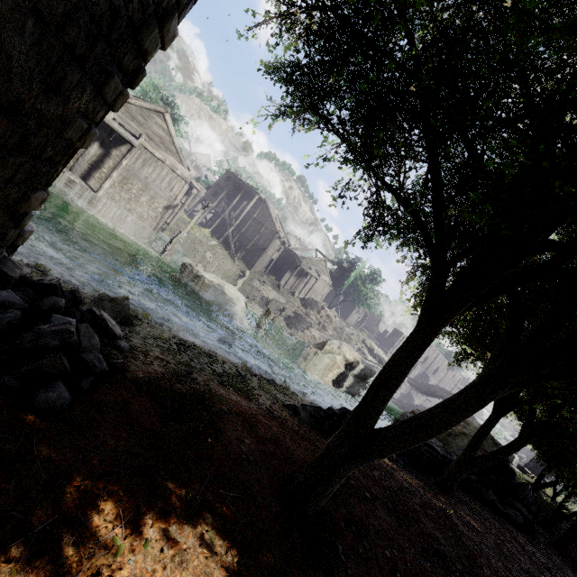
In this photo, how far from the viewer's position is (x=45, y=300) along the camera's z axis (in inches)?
179

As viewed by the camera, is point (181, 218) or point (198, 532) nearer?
point (198, 532)

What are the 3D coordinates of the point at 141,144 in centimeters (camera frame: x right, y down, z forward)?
(-1195, -1173, 2353)

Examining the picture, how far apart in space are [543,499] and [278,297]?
33209mm

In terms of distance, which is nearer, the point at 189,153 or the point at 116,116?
the point at 116,116

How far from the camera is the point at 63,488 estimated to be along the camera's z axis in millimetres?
2604

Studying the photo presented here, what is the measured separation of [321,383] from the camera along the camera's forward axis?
22.4 metres

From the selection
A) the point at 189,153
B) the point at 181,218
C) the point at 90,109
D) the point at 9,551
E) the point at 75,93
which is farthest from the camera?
the point at 189,153

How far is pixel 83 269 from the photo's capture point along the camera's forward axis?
1136cm

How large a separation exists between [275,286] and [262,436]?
123 feet

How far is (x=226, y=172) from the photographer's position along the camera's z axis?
4159 centimetres

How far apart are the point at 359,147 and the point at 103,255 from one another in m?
15.2

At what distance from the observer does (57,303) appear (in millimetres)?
4609

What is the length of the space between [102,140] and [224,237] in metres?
18.8

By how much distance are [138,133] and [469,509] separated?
29.8 metres

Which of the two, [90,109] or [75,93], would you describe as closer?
[75,93]

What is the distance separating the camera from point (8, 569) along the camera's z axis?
1971 mm

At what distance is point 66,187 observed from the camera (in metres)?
20.5

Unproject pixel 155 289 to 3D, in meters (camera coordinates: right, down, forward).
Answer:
(-7.16, 0.07, 15.53)

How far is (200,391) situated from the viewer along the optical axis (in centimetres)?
557

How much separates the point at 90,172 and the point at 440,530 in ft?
95.1

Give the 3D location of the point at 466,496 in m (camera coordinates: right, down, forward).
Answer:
(7.52, 8.78, 12.19)

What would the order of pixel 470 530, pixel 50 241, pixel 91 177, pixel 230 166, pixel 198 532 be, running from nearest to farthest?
pixel 198 532 < pixel 470 530 < pixel 50 241 < pixel 91 177 < pixel 230 166
